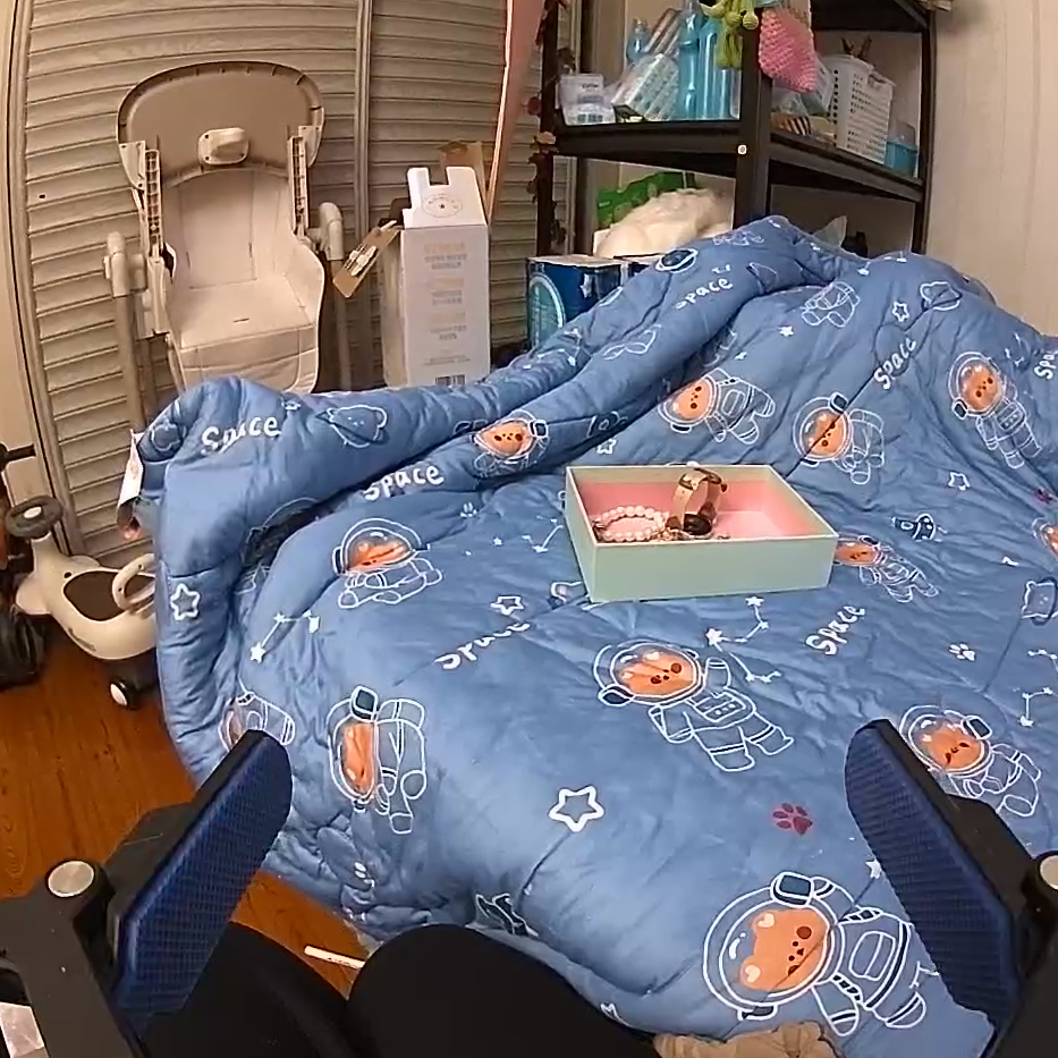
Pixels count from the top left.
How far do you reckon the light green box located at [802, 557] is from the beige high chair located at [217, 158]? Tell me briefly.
Straight line: 141.2 centimetres.
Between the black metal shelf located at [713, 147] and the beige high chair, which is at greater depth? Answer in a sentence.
The more distant is the beige high chair.
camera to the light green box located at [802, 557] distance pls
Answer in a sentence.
It's 52.8 centimetres away.
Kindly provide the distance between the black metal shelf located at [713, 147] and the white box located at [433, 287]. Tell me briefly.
Looks like 49.8 centimetres.
